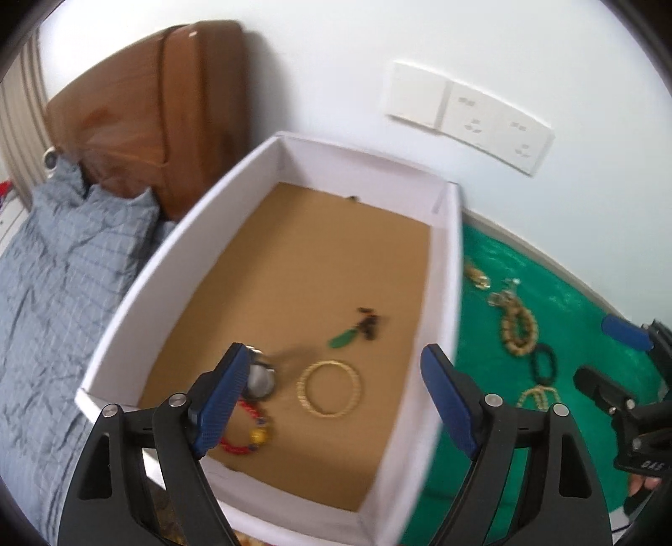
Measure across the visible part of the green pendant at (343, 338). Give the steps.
Actual size: about 3.8 cm
Endpoints: (330, 347), (357, 331)
Apparent size = sqrt((357 - 330)^2 + (347 - 331)^2) = 31 px
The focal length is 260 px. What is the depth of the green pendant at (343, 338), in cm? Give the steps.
Distance from the camera = focal length * actual size / apparent size = 260 * 3.8 / 31 = 31.9 cm
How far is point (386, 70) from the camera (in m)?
0.29
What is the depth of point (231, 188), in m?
0.32
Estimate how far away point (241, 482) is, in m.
0.18
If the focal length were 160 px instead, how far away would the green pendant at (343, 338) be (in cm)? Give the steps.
Distance from the camera = focal length * actual size / apparent size = 160 * 3.8 / 31 = 19.6 cm
